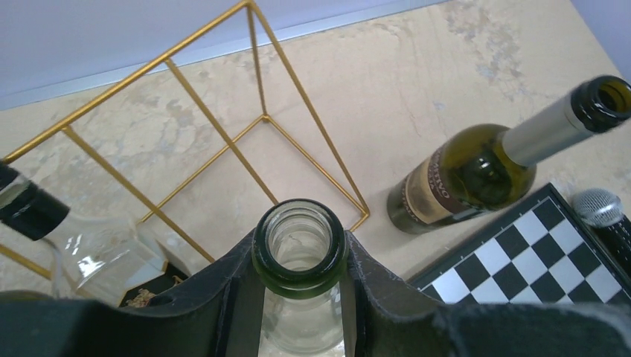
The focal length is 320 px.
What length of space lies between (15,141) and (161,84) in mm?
197

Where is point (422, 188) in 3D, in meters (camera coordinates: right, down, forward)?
(0.098, 0.007, 0.308)

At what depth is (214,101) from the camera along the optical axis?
18.03 inches

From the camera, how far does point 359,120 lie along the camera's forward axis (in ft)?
1.538

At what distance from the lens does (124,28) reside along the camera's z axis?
425 mm

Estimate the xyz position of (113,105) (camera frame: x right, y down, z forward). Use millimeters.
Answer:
(-289, -106, 443)

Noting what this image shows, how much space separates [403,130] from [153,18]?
38.0 centimetres

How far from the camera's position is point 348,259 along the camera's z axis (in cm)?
10.5

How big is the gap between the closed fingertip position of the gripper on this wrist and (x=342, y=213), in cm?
28.2

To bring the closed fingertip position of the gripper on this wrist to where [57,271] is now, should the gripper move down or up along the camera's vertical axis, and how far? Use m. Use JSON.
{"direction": "down", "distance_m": 0.038}

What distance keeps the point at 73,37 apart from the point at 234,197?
0.294m

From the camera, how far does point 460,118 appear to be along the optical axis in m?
0.485

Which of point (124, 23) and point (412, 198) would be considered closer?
point (412, 198)

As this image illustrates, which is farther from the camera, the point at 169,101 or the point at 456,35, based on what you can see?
the point at 456,35

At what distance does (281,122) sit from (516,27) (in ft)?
1.457

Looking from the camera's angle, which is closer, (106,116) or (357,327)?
(357,327)

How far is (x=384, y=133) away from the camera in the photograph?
18.37 inches

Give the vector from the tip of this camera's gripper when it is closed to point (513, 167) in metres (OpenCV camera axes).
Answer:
(0.148, -0.034, 0.081)

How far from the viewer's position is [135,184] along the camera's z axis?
1.360ft

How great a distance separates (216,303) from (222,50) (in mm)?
487

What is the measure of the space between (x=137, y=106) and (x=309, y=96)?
244mm

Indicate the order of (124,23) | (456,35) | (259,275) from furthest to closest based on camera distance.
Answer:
(456,35) > (124,23) > (259,275)

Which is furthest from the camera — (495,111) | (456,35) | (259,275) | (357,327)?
(456,35)

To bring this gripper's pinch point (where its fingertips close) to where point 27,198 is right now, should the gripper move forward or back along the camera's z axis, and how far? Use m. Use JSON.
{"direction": "forward", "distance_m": 0.048}

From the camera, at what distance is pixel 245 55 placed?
484 millimetres

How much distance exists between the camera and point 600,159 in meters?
0.487

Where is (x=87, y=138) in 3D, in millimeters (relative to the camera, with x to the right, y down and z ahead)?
(-314, -57, 426)
